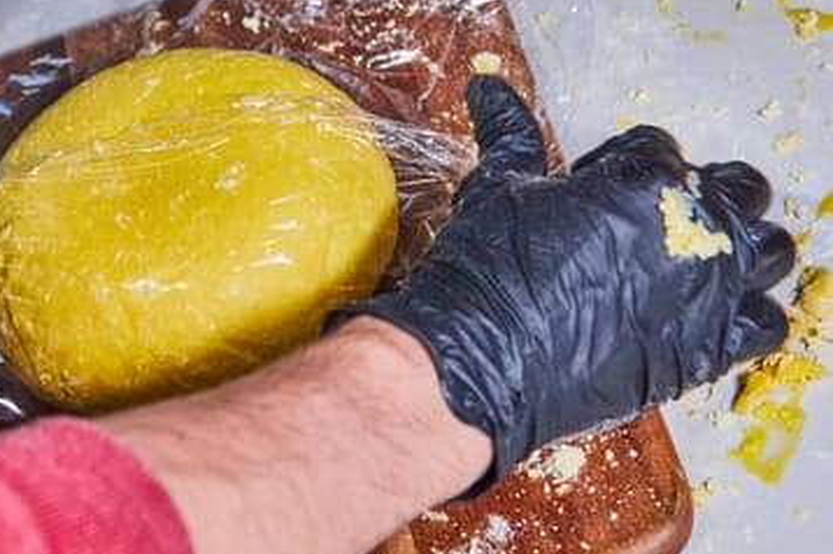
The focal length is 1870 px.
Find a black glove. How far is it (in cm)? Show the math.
Pixel: (587, 282)
Edge pixels: (345, 310), (787, 236)
Span in pixels = sqrt((787 - 345)**2 + (310 - 236)**2) = 448 px
Physical span ~ 15.9 cm
Distance from the camera = focal length * physical span / span in pixels = 1870 * 15.9 / 448 = 66.4 cm
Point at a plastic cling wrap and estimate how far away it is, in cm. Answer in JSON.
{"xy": [289, 12], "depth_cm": 83.3}
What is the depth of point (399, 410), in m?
0.629
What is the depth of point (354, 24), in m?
0.823
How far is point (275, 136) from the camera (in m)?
0.728
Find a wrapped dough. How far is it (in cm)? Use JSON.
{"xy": [178, 226], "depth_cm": 71.2}
